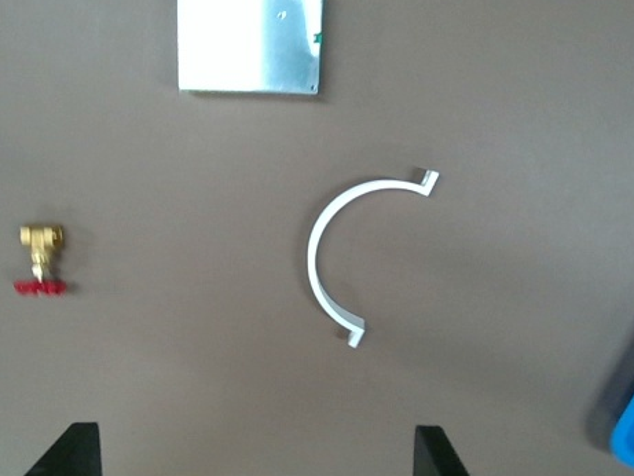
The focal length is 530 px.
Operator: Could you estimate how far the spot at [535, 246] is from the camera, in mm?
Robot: 574 millimetres
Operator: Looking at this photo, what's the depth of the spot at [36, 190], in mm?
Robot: 546 millimetres
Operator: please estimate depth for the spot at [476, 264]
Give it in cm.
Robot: 57.6 centimetres
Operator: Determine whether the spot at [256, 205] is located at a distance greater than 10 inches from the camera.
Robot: yes
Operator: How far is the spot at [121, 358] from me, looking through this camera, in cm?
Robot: 58.7 centimetres
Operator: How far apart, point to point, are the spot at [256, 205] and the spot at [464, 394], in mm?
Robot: 316 millimetres
